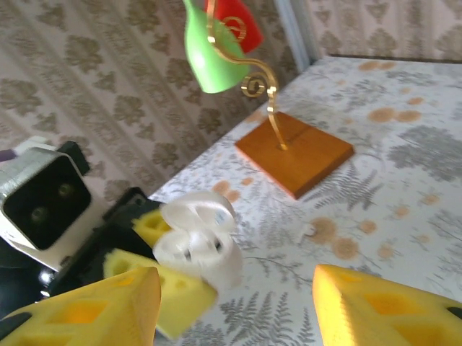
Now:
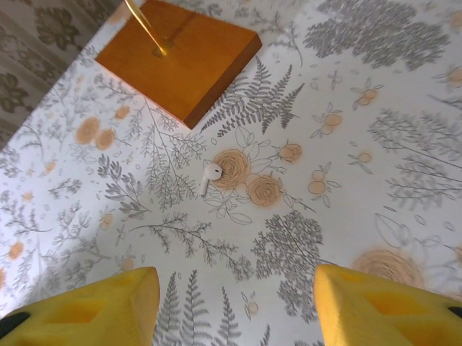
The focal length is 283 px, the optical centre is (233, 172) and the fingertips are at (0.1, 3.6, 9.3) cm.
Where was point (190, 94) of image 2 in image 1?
[299, 177]
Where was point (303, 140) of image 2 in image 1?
[378, 220]
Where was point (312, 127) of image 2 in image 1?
[386, 213]
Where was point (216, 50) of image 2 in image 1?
[322, 152]
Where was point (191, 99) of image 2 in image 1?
[299, 180]
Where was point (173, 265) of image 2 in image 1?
[270, 286]
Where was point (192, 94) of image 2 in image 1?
[301, 177]
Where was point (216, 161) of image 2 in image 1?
[311, 223]
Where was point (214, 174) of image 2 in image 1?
[310, 232]
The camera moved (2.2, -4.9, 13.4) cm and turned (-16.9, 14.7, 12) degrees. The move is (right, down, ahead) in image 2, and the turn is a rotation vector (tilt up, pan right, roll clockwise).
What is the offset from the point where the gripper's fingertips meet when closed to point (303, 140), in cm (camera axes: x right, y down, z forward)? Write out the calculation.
Match in image 1: (378, 220)
Lens distortion: small
Corrected for the turn = (378, 220) rotated by (16.9, -14.7, -12) degrees = (294, 114)
Disparity in y = 114 − 140 = -26 px
Pixels from centre = 114 − 172 = -58 px
Depth = (focal length × move down − pixels from centre × move ahead) / disparity = (283 × (-4.9) − (-58) × 13.4) / (-26) = (-1386.7 − (-777.2)) / (-26) = -609.5 / (-26) = 23.4 cm
Right of the camera = (x − centre x) × depth / focal length = (303 − 233) × 23.4 / 283 = 5.8 cm
Down from the camera = (y − centre y) × depth / focal length = (140 − 172) × 23.4 / 283 = -2.6 cm
Offset = (right, down, depth) − fingertips = (5.8, -2.6, 23.4) − (0.1, 3.6, 9.3) = (5.7, -6.2, 14.1) cm
Would closing now pinch that exact spot? no
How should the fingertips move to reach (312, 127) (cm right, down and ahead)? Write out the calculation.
Match in image 1: (386, 213)
Lens distortion: small
Corrected for the turn = (386, 213) rotated by (16.9, -14.7, -12) degrees = (300, 106)
Disparity in y = 106 − 127 = -21 px
Pixels from centre = 106 − 172 = -66 px
Depth = (focal length × move down − pixels from centre × move ahead) / disparity = (283 × (-4.9) − (-66) × 13.4) / (-21) = (-1386.7 − (-884.4)) / (-21) = -502.3 / (-21) = 23.9 cm
Right of the camera = (x − centre x) × depth / focal length = (312 − 233) × 23.9 / 283 = 6.7 cm
Down from the camera = (y − centre y) × depth / focal length = (127 − 172) × 23.9 / 283 = -3.8 cm
Offset = (right, down, depth) − fingertips = (6.7, -3.8, 23.9) − (0.1, 3.6, 9.3) = (6.6, -7.4, 14.6) cm
Would closing now pinch that exact spot? no
